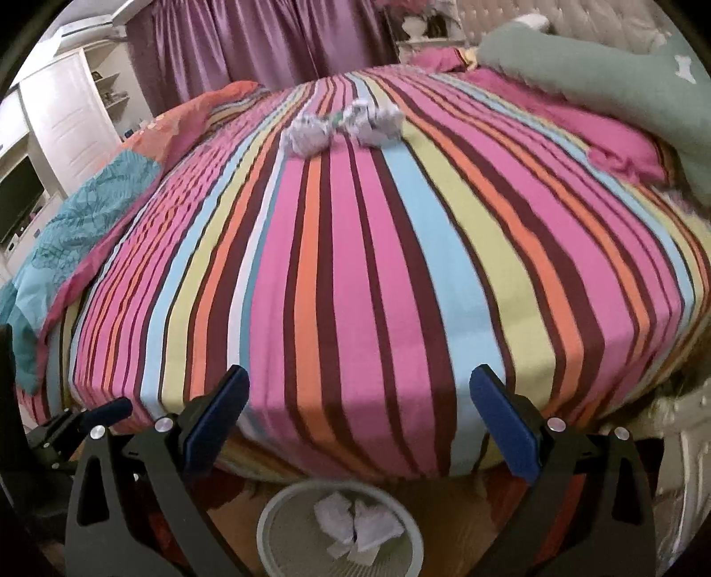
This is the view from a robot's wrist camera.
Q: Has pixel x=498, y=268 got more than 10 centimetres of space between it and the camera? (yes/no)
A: Yes.
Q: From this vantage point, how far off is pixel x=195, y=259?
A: 26.5 centimetres.
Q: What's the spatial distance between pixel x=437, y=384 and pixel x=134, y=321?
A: 31.7 centimetres.
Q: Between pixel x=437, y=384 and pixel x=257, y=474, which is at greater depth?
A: Pixel x=257, y=474.
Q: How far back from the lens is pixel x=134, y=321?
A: 23.3 centimetres.
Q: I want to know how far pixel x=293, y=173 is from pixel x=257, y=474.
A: 40.9 centimetres.
